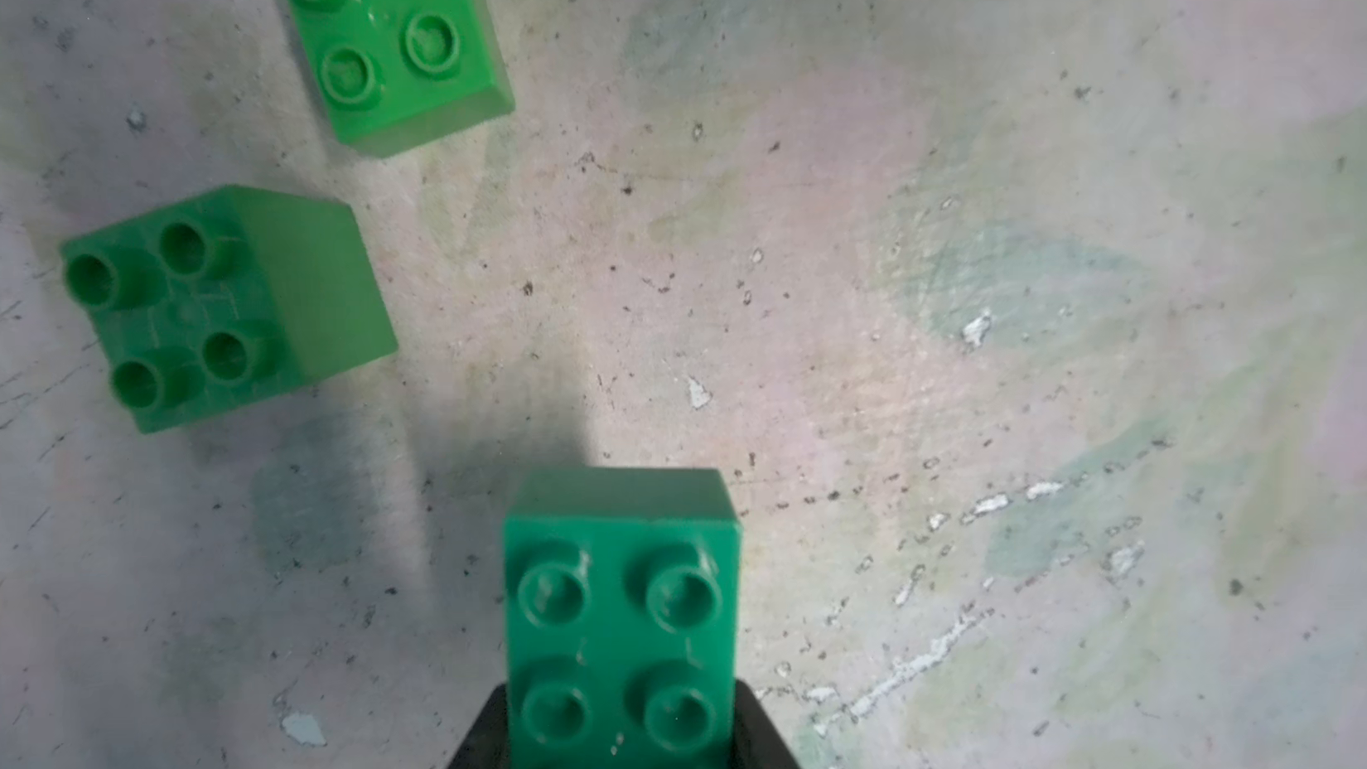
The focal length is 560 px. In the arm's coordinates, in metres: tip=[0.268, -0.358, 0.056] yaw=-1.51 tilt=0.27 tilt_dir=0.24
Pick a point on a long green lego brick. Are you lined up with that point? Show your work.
Long green lego brick: at (622, 642)
Spot straight below the gripper: (620, 690)
Offset right in the picture ≈ 0.001 m
Offset up in the picture ≈ 0.022 m
Picture right, in the arm's axes = (cos(yaw), sin(yaw)) = (cos(-1.51), sin(-1.51)) = (0.061, -0.998)
Picture up, in the arm's axes = (-sin(yaw), cos(yaw)) = (0.998, 0.061)
Move = offset right * picture right + offset up * picture up = 0.001 * (0.061, -0.998) + 0.022 * (0.998, 0.061) = (0.022, 0.000) m
Target = tip + move = (0.268, -0.358) + (0.022, 0.000) = (0.290, -0.358) m
Length of the move = sqrt(0.022^2 + 0.000^2) = 0.022 m
Lined up (within 0.02 m)? 0.022 >= 0.02, so no
